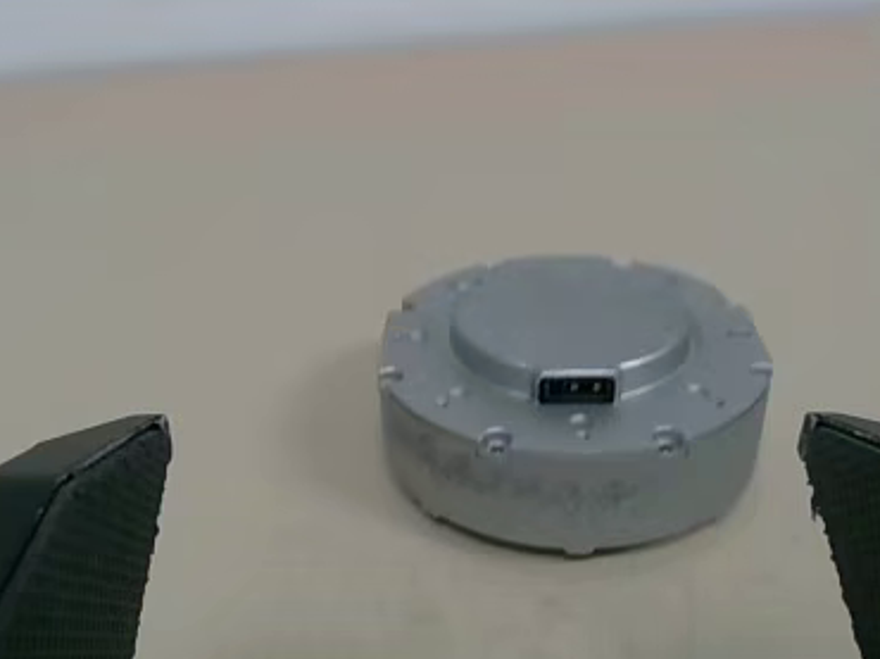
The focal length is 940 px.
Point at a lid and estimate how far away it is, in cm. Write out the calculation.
Pixel: (572, 322)
Edge pixels: (450, 323), (692, 329)
Size in pixels = √((692 - 450)² + (329 - 323)²) = 242 px
Real size ≈ 5.0 cm
Depth = focal length · real size / size in pixels = 940 · 5.0 / 242 = 19.4 cm
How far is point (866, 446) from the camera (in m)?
0.089
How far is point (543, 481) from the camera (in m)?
0.178
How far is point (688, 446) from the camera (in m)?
0.175
